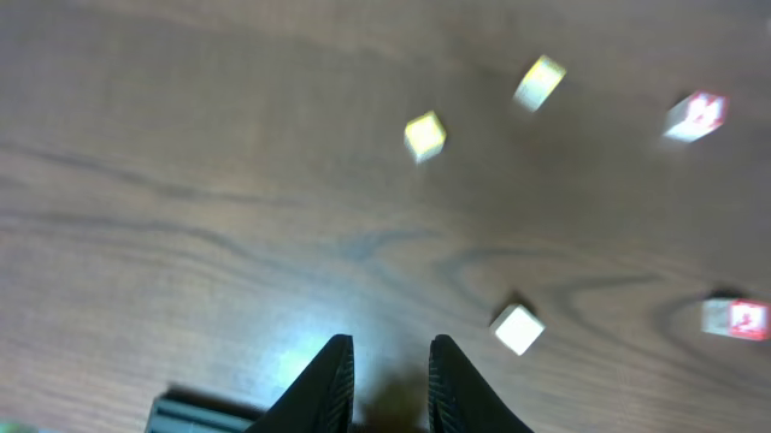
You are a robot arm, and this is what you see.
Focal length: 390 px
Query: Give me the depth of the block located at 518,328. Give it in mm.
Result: 344 mm
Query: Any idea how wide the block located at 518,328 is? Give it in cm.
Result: 3.6 cm
